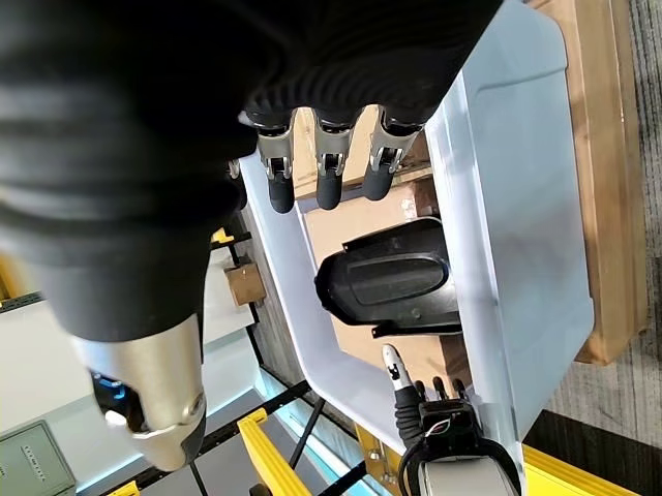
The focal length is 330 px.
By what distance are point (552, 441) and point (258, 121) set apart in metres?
0.93

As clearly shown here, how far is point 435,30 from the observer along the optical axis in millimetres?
65

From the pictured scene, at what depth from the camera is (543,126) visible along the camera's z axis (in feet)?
1.09

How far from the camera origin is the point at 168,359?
0.07 metres

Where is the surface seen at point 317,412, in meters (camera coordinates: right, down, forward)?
(0.004, 0.488, 1.081)

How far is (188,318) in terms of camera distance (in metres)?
0.07

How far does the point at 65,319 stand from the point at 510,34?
1.235ft

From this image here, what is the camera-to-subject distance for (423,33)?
0.213 feet

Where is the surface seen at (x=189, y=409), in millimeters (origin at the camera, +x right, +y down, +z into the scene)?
(-30, 35, 78)

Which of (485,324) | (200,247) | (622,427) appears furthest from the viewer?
(622,427)

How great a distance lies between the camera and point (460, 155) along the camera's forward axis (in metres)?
0.23

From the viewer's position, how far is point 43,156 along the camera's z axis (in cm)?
4.4

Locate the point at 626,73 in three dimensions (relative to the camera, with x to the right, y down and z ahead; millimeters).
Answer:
(397, -245, 411)

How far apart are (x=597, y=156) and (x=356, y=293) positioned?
33.3 cm

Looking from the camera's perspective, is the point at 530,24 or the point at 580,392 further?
the point at 580,392

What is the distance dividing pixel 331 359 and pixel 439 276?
0.33 meters

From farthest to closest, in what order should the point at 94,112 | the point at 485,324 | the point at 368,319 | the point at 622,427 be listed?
the point at 622,427 > the point at 368,319 > the point at 485,324 > the point at 94,112

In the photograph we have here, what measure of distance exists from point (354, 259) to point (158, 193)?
396mm

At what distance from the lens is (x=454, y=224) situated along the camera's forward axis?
24.4cm

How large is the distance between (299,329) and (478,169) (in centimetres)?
43.5

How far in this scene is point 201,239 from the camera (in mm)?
62

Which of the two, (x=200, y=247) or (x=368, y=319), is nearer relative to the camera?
(x=200, y=247)

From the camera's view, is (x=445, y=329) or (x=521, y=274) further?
(x=445, y=329)
